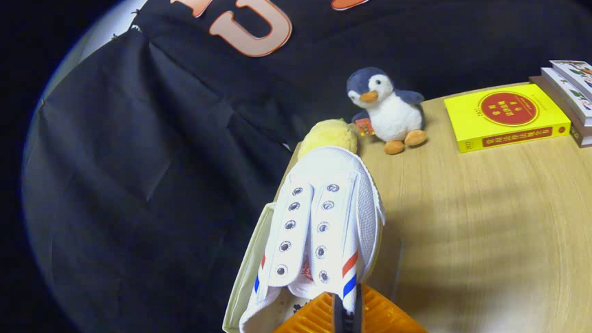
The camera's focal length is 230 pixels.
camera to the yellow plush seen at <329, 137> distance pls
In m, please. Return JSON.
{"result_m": 0.512}
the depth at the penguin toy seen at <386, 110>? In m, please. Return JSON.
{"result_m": 0.434}
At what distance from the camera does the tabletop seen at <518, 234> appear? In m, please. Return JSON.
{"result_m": 0.183}
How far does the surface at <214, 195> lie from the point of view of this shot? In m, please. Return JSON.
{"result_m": 0.895}
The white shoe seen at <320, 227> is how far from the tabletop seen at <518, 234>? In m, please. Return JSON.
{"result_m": 0.299}
